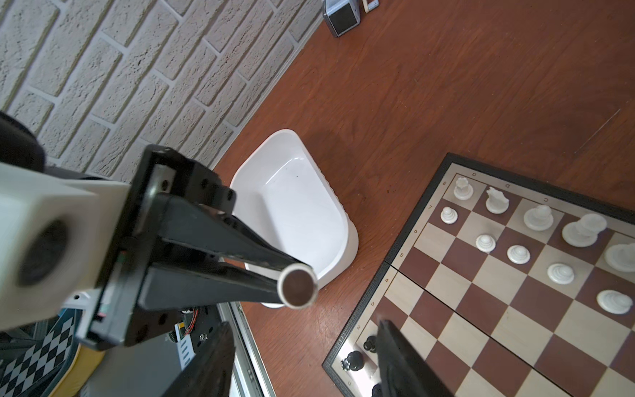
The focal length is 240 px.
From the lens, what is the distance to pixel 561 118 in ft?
0.89

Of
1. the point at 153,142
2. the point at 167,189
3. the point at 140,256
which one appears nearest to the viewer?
the point at 140,256

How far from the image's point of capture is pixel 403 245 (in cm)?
29.6

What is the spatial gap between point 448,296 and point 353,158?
0.22 m

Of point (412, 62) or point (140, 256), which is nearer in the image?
point (140, 256)

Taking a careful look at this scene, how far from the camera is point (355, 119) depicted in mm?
417

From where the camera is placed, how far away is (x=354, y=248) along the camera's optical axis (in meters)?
0.31

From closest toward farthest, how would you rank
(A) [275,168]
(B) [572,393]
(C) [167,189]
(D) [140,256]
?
1. (D) [140,256]
2. (C) [167,189]
3. (B) [572,393]
4. (A) [275,168]

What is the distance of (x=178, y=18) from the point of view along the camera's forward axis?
1.542ft

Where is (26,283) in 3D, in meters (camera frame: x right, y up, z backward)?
(-0.087, -0.024, -0.068)

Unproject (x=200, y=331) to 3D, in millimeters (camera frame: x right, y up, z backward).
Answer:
(-213, -226, -430)

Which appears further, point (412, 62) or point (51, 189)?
point (412, 62)

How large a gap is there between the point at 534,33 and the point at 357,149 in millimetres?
251

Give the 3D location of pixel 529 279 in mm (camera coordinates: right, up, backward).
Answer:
(190, -69, -231)

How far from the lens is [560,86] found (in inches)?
11.12

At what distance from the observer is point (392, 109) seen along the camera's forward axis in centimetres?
38.5

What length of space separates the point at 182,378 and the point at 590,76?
41.8cm

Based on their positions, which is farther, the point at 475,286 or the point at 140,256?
the point at 475,286

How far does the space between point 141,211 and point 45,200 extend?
61mm

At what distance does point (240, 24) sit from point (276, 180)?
35.8cm

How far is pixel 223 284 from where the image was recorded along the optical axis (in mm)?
117

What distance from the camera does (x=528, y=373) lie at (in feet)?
0.70

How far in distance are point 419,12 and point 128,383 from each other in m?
0.87
